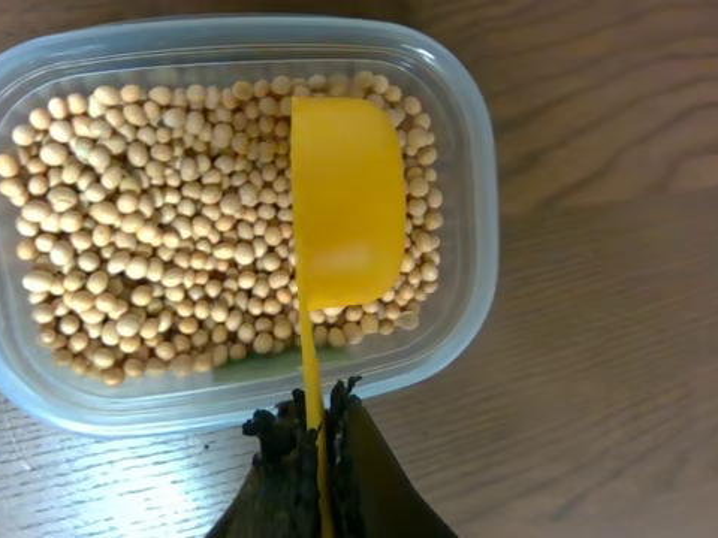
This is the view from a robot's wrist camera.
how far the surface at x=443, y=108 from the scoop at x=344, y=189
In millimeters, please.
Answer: 56 millimeters
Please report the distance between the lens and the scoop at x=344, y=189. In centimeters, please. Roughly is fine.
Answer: 13 centimeters
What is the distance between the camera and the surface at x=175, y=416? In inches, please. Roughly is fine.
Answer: 6 inches
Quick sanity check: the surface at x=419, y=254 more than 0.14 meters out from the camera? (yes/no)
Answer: yes
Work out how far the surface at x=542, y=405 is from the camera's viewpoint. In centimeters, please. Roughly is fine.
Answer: 28 centimeters
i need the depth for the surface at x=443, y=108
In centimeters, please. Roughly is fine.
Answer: 16 centimeters
